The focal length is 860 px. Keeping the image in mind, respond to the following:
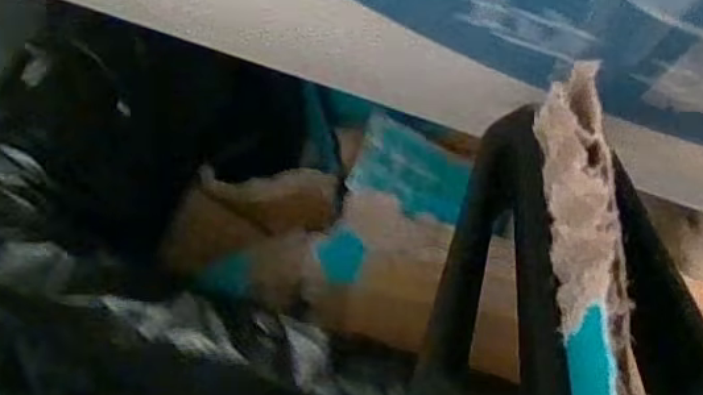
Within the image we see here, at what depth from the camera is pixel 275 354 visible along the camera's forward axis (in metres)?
0.228

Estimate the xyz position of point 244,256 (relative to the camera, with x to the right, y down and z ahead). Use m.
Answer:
(-0.044, 0.025, 0.373)

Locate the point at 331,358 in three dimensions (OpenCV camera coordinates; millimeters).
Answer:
(-4, 42, 229)

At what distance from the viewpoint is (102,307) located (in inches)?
9.06

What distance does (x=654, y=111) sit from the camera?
0.139 metres

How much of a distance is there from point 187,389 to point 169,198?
0.138m

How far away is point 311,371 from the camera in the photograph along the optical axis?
22.7 cm

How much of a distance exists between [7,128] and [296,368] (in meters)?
0.109

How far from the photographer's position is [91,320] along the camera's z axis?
0.231 m

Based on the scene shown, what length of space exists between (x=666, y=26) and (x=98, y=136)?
0.651 ft

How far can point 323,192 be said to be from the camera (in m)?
0.395

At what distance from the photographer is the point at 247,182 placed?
423 mm

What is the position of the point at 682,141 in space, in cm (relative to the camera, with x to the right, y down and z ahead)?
(5.9, -1.0, 14.5)

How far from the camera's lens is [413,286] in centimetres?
30.0

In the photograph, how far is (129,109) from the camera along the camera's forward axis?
0.939 ft
